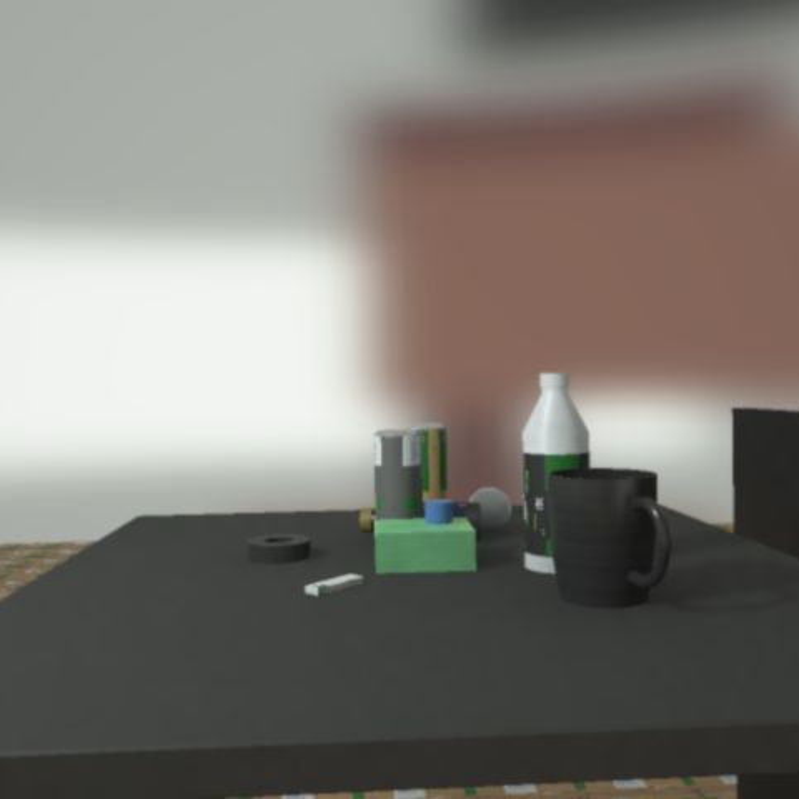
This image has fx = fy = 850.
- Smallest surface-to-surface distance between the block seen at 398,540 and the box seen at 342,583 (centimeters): 3.9
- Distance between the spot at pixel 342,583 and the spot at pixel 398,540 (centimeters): 8.7
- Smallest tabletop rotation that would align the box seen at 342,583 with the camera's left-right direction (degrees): 49
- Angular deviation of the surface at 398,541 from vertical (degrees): 2
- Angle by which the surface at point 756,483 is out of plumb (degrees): 0
